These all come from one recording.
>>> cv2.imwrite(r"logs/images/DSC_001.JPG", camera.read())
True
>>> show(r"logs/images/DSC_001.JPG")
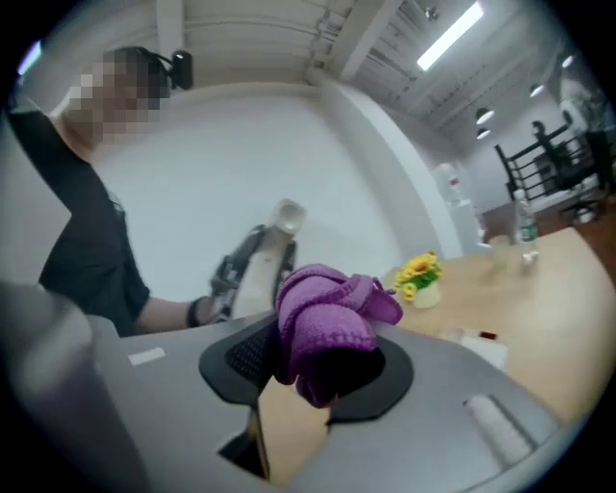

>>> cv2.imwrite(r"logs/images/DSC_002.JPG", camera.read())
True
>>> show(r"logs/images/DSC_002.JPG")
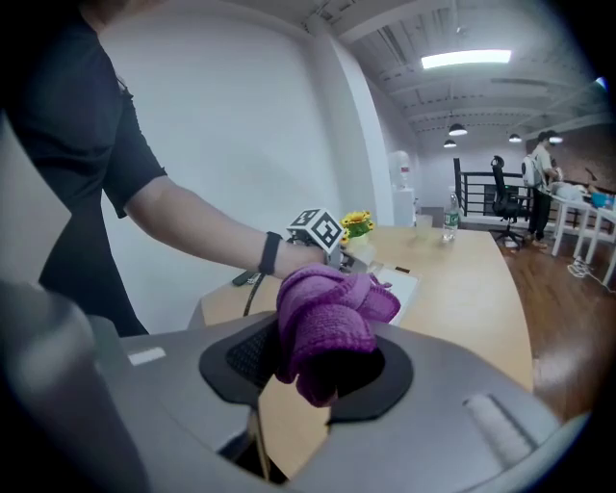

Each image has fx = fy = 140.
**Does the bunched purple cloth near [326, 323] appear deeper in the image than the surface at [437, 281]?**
no

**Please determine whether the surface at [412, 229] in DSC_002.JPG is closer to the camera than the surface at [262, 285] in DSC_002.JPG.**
no

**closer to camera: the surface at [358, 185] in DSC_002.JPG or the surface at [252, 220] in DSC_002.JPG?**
the surface at [252, 220] in DSC_002.JPG

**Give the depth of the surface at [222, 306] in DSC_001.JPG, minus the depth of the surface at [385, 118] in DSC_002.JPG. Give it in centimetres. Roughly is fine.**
-212 cm

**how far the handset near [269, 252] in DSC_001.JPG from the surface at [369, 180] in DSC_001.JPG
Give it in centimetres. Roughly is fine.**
about 116 cm

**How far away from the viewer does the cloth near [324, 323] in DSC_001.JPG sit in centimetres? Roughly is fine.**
about 6 cm

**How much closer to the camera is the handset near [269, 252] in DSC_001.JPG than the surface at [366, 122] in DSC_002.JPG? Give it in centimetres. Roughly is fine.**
78 cm

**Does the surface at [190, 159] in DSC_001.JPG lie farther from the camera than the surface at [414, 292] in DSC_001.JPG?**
yes

